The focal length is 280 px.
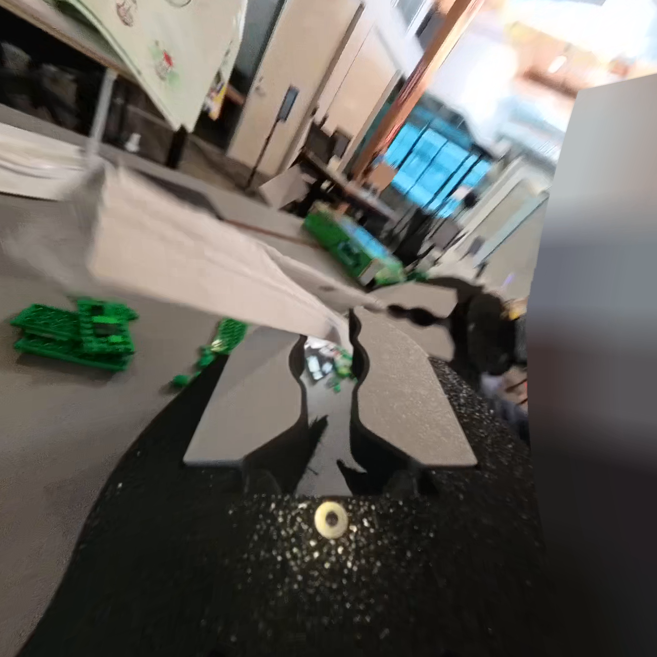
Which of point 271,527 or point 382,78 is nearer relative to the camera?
point 271,527

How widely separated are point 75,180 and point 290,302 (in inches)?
17.76

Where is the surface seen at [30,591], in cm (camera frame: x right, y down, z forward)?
(-14.2, 12.6, 13.2)

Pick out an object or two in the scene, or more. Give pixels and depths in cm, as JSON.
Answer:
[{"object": "grey counter", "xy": [71, 409], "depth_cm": 19.1}]

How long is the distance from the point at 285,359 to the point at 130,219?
56 millimetres

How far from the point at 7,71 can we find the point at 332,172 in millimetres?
2175

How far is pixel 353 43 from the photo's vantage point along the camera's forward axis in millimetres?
3727

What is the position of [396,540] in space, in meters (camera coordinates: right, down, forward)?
(0.012, 0.036, 0.047)

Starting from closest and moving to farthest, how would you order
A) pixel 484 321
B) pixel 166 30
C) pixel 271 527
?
1. pixel 271 527
2. pixel 484 321
3. pixel 166 30

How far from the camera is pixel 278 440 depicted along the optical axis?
0.07 m

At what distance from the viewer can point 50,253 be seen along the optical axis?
254mm

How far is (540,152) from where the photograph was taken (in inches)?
177.00

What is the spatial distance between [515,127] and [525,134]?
0.727ft

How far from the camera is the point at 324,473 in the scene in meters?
0.27

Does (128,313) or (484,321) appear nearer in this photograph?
(484,321)

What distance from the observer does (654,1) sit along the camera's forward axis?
1.62 m

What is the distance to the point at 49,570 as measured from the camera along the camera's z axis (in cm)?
13.9

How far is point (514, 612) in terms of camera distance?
4.0 cm
